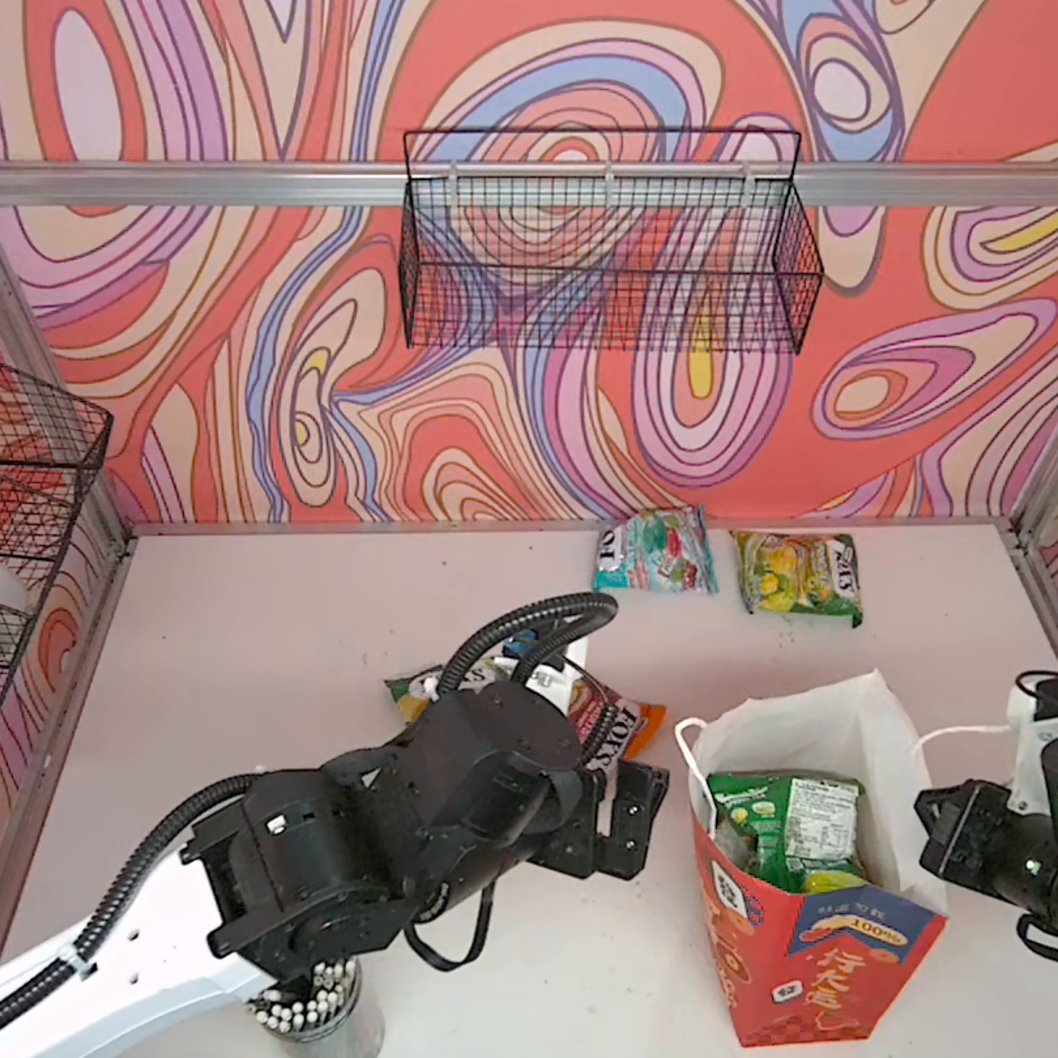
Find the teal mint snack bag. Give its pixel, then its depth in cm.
(666, 550), 117.1 cm
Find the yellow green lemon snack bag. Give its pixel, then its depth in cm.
(781, 574), 114.6 cm
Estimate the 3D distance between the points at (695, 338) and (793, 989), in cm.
69.7
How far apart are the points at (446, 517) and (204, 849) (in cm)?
87.6
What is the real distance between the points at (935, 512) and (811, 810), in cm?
64.8
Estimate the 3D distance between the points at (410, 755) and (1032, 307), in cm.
95.8
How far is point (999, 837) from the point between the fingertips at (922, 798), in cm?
11.1
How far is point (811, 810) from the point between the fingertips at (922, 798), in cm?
11.7
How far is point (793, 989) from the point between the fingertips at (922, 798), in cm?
19.0
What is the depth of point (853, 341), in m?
1.090
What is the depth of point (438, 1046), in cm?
83.4
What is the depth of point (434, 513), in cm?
126.8
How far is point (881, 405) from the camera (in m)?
1.155
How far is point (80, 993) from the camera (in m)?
0.400
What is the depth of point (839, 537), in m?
1.200
